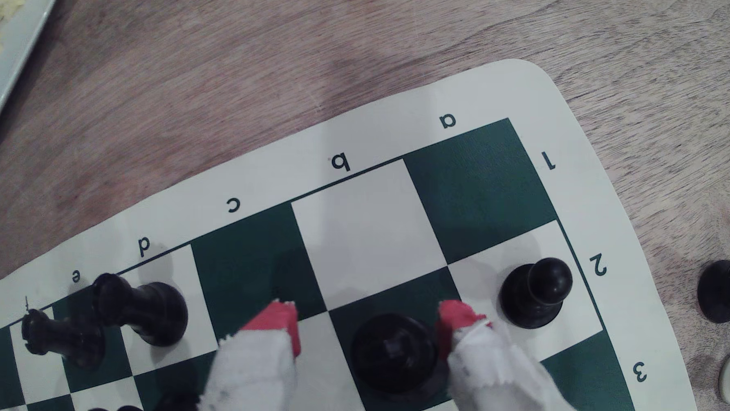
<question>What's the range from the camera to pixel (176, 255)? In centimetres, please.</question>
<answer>about 15.8 cm</answer>
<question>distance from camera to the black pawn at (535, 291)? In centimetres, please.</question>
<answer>about 11.4 cm</answer>
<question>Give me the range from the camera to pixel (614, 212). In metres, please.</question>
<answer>about 0.143 m</answer>
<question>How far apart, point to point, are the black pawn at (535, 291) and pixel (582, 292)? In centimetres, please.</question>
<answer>about 3.3 cm</answer>
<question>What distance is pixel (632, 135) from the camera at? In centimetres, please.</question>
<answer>about 15.1 cm</answer>
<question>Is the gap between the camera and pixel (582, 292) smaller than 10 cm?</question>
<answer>no</answer>
